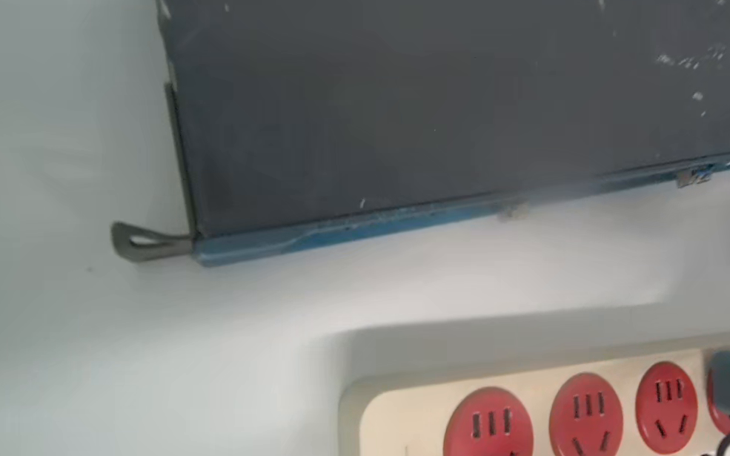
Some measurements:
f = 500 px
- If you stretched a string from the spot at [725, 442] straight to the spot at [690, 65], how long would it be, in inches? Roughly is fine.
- 7 in
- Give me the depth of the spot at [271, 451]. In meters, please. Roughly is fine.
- 0.19 m
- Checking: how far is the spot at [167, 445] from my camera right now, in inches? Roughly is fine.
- 7 in
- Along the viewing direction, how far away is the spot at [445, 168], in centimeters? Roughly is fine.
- 17 cm
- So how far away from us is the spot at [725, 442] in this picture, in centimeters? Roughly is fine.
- 20 cm
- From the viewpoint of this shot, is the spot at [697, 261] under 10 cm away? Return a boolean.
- false
